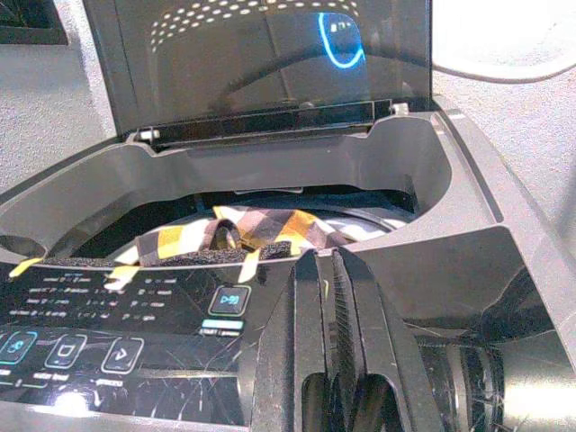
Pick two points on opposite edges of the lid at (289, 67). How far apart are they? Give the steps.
Physical span ≈ 41.7 cm
Opposite edges: (102, 67), (430, 67)
Span in the image = 430 − 102 = 328 px
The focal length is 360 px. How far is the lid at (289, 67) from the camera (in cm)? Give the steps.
Distance = focal length × physical span ÷ span in the image = 360 × 41.7 ÷ 328 = 45.8 cm
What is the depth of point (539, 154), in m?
0.56
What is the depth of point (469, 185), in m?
0.23
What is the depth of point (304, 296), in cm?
8.1
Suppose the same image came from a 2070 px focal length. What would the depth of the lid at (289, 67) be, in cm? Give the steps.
Distance = focal length × physical span ÷ span in the image = 2070 × 41.7 ÷ 328 = 263.2 cm
